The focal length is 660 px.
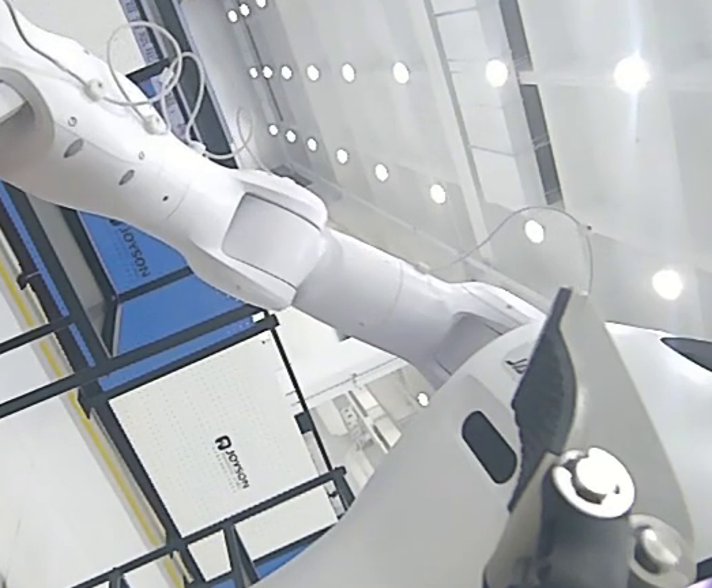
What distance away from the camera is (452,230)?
24.281 feet

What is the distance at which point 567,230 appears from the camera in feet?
20.851

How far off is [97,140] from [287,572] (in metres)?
0.371

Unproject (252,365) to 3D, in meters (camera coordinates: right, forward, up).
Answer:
(-0.561, 3.536, -0.390)

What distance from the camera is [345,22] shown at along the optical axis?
701.6cm

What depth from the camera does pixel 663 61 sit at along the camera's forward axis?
17.402 ft

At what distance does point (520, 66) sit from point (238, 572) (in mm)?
5506

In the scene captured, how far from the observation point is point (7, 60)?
36.4 cm

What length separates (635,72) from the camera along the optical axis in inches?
212.94

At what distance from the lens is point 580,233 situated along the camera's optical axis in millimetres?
6237

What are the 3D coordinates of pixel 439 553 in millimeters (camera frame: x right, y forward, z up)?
(53, 441, -168)

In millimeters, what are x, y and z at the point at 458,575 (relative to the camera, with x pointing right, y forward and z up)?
(63, 425, -175)

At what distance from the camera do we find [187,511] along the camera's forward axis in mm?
3665

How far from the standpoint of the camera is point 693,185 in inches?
215.79
